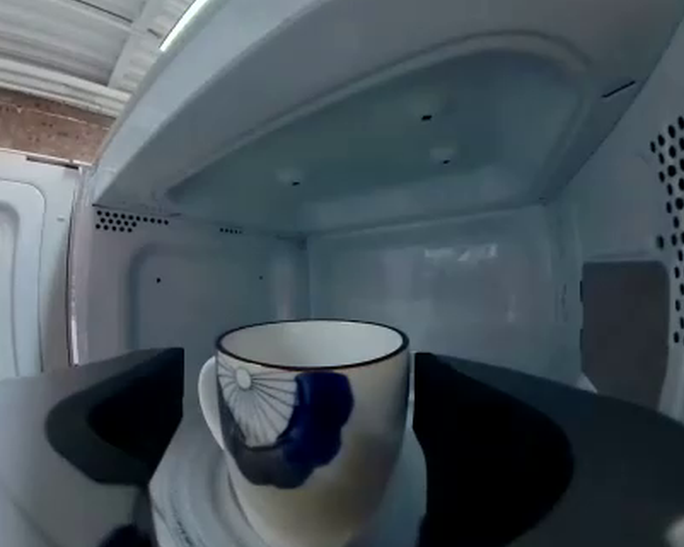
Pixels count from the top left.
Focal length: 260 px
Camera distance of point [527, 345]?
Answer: 244 mm.
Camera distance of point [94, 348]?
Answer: 135 mm.
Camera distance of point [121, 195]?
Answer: 123 mm.
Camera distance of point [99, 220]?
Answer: 135 mm.
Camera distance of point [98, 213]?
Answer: 133 mm.
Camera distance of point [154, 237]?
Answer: 177 mm.
